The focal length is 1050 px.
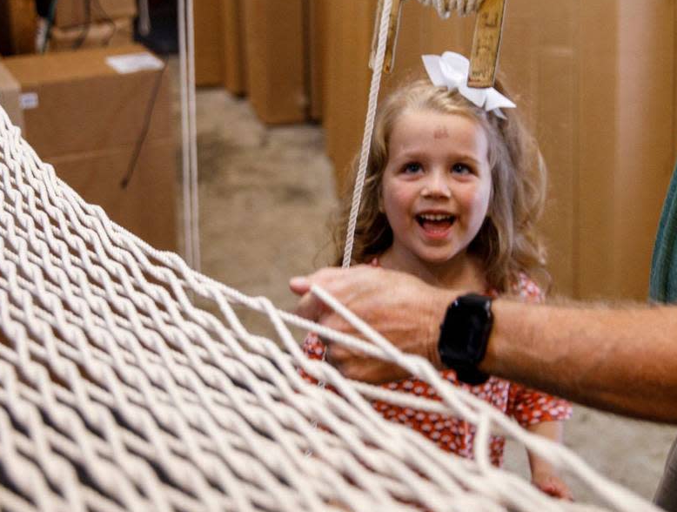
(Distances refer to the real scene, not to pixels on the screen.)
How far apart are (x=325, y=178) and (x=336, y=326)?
2721 millimetres

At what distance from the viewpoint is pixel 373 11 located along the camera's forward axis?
2.57 m

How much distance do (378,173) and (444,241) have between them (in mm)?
169

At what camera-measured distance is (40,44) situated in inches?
108

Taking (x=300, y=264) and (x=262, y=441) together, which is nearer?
(x=262, y=441)

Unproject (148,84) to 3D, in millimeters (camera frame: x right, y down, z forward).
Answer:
(-418, -378, 2329)

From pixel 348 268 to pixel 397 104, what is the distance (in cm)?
52

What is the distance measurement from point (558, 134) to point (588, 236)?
8.8 inches

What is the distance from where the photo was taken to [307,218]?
10.5ft

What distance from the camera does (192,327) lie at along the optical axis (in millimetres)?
713

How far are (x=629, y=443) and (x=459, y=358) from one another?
4.70ft

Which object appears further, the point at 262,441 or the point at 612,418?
the point at 612,418

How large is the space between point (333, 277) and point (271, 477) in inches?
12.1

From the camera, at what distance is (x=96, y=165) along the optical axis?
235 centimetres

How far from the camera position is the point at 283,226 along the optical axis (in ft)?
10.3

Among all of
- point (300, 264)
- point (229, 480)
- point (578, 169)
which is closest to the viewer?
point (229, 480)

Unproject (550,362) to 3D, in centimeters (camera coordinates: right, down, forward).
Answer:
(15, 7, 73)

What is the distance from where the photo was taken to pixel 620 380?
2.31 ft

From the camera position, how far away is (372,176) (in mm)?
1348

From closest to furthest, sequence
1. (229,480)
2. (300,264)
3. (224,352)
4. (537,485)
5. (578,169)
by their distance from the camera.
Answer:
1. (229,480)
2. (224,352)
3. (537,485)
4. (578,169)
5. (300,264)

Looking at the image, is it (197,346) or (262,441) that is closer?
(262,441)

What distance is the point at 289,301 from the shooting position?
8.53 ft

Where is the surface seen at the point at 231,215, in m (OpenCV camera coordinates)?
(-0.32, -0.12, 3.22)
